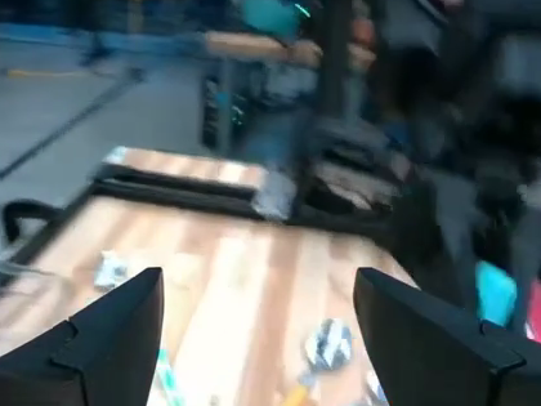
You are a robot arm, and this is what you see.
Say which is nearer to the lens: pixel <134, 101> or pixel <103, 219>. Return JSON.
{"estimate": "pixel <103, 219>"}
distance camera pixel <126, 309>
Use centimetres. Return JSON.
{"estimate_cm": 7.6}
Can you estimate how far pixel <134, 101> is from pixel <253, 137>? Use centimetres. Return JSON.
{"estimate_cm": 129.4}
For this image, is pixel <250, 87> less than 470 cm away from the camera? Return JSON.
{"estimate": true}
